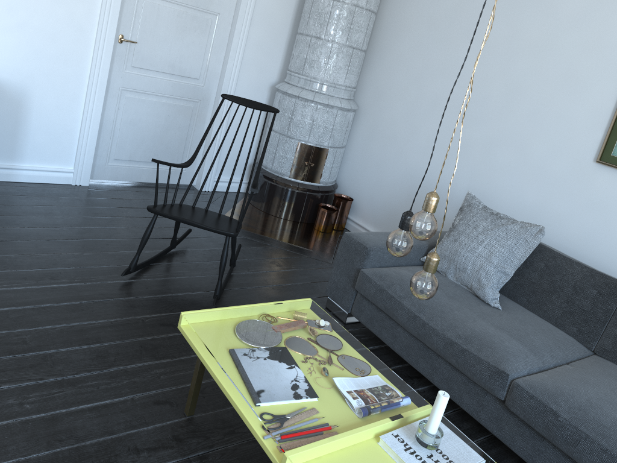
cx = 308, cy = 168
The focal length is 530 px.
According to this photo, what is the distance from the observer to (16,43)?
11.4ft

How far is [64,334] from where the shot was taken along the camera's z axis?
7.41 ft

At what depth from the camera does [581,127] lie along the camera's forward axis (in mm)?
3161

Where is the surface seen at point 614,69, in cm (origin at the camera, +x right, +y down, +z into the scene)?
(175, -57, 304)

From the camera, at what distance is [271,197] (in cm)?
446

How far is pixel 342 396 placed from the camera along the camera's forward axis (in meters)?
11.0

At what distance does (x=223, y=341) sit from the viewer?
34.6 feet

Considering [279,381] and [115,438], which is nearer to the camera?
[115,438]

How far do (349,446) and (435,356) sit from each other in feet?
30.0

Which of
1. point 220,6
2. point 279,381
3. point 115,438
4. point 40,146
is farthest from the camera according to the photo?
point 279,381

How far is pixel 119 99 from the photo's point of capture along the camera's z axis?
404 cm

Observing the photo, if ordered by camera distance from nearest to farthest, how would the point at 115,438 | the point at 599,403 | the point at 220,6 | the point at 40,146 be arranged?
the point at 115,438 < the point at 599,403 < the point at 40,146 < the point at 220,6

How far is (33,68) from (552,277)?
3475 mm

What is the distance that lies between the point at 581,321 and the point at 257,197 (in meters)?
2.66

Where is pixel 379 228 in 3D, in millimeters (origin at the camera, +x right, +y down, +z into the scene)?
(589, 499, 4373)

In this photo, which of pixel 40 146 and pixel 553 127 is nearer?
pixel 553 127

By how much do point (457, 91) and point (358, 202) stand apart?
1.29 m

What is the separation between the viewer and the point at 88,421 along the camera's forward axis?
1836mm

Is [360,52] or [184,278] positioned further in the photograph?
[360,52]

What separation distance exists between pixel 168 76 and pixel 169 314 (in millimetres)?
2186

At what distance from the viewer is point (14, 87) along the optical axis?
11.6 ft

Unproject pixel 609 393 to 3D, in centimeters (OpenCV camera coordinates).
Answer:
(123, 92, 218)

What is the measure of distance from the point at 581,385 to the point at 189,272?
2.05 meters
